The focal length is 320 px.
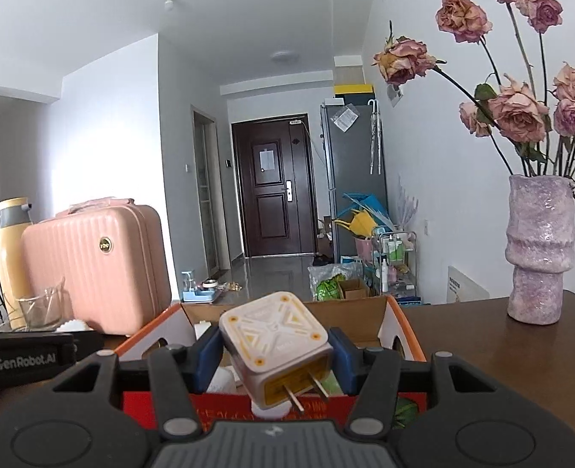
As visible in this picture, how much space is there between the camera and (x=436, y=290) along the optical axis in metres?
1.566

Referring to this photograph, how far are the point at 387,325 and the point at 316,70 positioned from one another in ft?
14.369

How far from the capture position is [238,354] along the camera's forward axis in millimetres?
117

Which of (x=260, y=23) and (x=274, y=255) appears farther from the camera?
(x=274, y=255)

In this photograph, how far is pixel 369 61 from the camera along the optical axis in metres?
2.809

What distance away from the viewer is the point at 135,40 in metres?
2.470

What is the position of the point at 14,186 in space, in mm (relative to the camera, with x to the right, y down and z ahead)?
(-3404, -684, 2852)

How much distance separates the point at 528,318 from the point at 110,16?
3.181m

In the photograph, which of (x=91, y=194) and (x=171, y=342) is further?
(x=91, y=194)

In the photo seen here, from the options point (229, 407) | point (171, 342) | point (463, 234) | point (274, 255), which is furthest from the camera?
point (274, 255)

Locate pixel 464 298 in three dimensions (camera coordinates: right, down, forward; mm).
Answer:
(740, 254, 1156)

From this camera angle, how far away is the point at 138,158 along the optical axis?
2.653 m

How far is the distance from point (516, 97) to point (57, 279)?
76.7 centimetres

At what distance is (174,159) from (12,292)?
8.438 feet

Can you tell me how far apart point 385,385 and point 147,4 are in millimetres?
2968

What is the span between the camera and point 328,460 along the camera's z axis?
0.143 feet

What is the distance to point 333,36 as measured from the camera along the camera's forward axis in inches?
111.99

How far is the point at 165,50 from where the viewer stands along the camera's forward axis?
264.2 centimetres

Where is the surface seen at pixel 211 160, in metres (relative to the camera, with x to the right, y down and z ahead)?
(-0.994, -0.984, 4.054)

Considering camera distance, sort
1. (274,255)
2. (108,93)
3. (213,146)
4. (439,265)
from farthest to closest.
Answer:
1. (274,255)
2. (213,146)
3. (108,93)
4. (439,265)

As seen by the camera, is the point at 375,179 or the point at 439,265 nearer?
the point at 439,265

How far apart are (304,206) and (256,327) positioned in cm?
466.1

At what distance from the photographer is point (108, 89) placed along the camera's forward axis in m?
2.590
